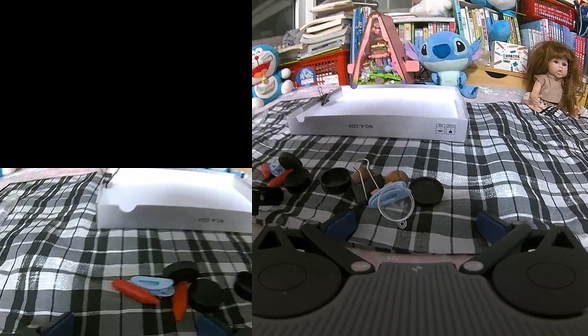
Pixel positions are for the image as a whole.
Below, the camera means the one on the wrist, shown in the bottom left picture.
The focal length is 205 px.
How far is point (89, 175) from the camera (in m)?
0.429
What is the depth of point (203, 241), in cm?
24.5
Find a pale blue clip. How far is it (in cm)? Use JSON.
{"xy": [153, 285], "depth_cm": 17.4}
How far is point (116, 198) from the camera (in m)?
0.320
